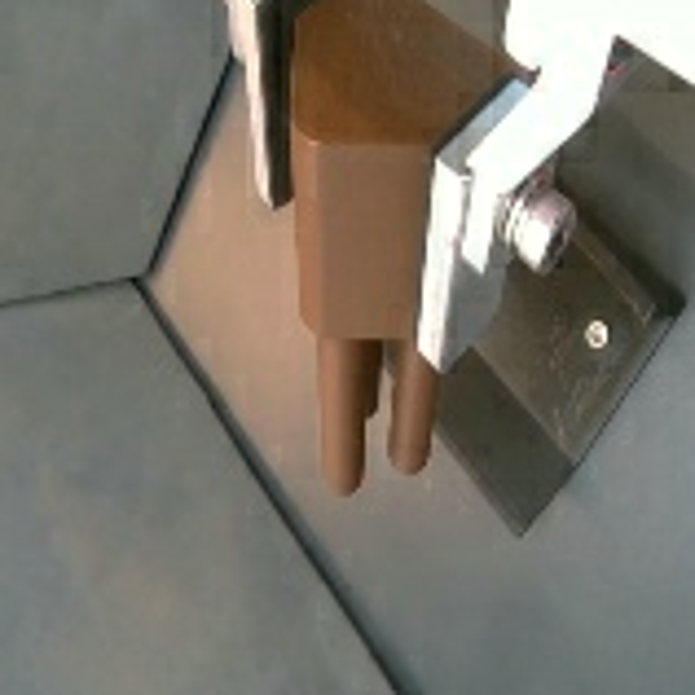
Judging by depth only, is point [547, 692] nearer to the viewer than point [402, 90]?
Answer: no
What's the camera's distance to point [314, 688]?
Answer: 396 mm
How far from the camera would you say point [151, 666] is?
Answer: 404 mm
How far is point [10, 252] located from point [402, 90]?
Answer: 451 mm
Find the distance between point [10, 252] and the camera.
Answer: 494 mm
I'd like the distance from the camera to point [222, 186].
Answer: 465 mm
Any idea how far point [314, 688] is from point [547, 692]?
Answer: 131 mm
Measure the straight-line distance from point [222, 186] to point [151, 666].
Answer: 235 mm
